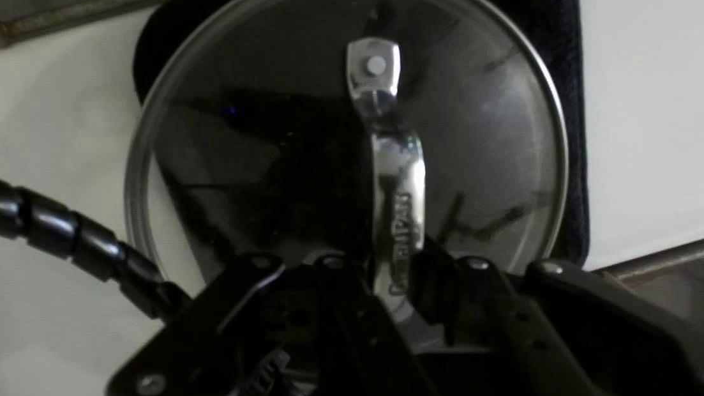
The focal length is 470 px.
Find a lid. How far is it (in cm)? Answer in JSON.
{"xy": [251, 138], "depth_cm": 17.8}
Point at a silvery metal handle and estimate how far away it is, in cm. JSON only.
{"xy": [373, 53], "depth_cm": 15.6}
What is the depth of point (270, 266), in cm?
12.0
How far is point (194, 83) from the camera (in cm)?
17.2
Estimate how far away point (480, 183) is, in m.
0.190
